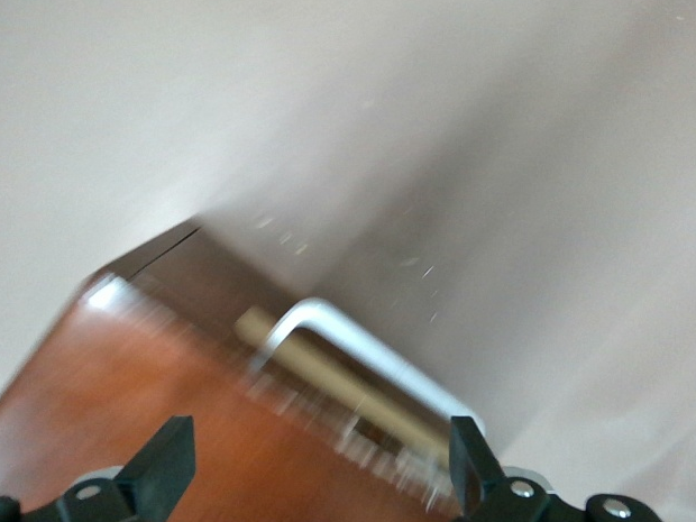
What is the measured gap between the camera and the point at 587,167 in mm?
432

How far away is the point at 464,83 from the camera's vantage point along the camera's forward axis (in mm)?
398

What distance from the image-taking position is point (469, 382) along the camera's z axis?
46.5 centimetres

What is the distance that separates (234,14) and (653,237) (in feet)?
1.533

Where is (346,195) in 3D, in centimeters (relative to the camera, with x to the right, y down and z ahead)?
(-0.1, -6.0, 40.5)

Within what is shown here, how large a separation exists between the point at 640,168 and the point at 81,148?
528 mm

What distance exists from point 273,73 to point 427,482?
0.333 m

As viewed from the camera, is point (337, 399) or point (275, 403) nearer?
point (275, 403)

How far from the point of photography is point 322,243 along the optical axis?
1.349 ft

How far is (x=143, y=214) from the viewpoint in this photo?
38.3 centimetres

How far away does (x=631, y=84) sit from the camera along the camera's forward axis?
1.377ft

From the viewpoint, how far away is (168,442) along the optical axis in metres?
0.132

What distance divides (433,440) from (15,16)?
0.439 m

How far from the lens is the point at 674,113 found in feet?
1.418

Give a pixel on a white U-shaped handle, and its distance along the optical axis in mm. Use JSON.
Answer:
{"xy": [359, 348], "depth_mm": 269}

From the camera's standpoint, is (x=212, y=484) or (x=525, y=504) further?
(x=212, y=484)

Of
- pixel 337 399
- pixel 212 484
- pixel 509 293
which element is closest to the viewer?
pixel 212 484

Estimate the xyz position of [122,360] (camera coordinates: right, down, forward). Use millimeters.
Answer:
(-102, 45, 196)
